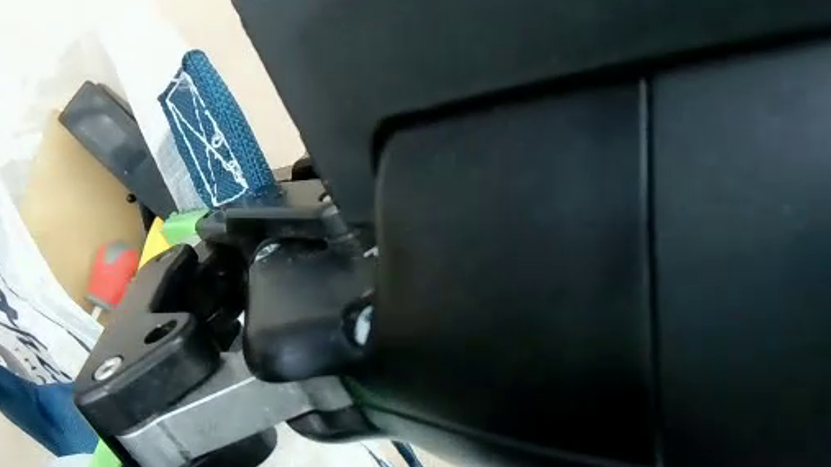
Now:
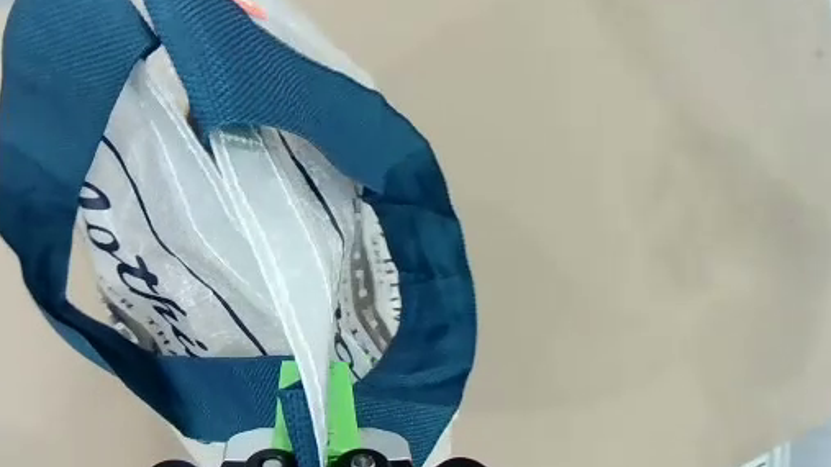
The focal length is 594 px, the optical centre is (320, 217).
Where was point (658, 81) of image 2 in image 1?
hidden
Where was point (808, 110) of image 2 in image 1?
hidden
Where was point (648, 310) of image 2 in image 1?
hidden
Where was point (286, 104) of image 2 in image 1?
moved
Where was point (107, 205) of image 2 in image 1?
moved
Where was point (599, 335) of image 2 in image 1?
hidden
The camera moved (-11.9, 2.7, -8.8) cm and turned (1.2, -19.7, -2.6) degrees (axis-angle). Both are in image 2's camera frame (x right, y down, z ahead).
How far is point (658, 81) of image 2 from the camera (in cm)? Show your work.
In image 1: hidden, so can't triangulate
Estimated depth ≈ 53.7 cm
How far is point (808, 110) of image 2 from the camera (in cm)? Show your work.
In image 1: hidden, so can't triangulate
Estimated depth ≈ 56.7 cm
